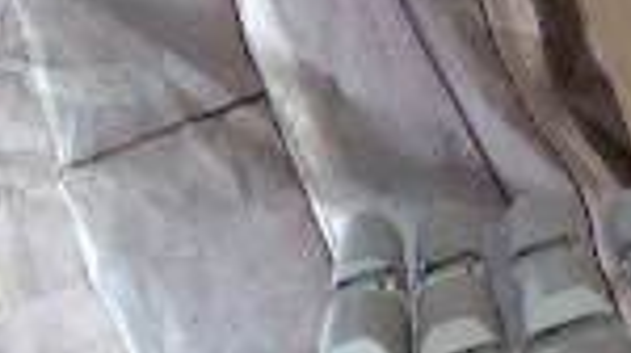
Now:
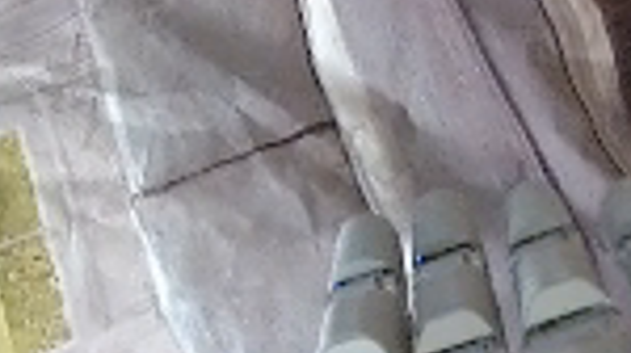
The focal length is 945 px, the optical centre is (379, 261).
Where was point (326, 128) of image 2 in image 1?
[257, 99]
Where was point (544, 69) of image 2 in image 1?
[471, 40]
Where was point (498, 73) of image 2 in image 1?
[426, 44]
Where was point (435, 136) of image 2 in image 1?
[365, 107]
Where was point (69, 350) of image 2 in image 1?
out of view
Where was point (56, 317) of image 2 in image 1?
out of view
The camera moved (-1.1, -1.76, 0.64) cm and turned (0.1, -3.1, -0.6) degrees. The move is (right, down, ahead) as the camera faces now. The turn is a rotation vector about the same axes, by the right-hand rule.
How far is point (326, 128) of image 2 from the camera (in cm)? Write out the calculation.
Match in image 1: (257, 99)
Lens distortion: small, but non-square pixels can throw off triangulation
Depth by eye ≈ 64.2 cm
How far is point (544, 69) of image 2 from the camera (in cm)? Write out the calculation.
Match in image 1: (471, 40)
Lens distortion: small, but non-square pixels can throw off triangulation
Depth by eye ≈ 62.0 cm
